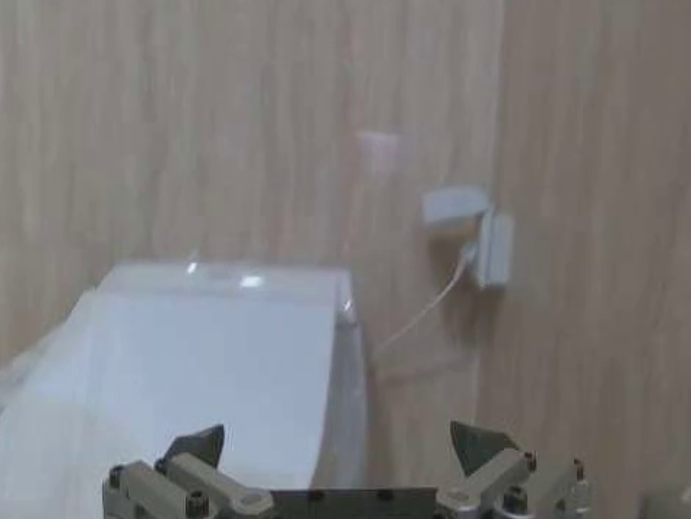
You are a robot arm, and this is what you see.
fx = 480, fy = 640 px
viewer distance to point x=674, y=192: 433 mm
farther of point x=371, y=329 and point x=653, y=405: Point x=371, y=329
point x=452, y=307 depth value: 980 mm
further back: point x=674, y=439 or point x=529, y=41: Point x=529, y=41
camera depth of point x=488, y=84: 970 mm
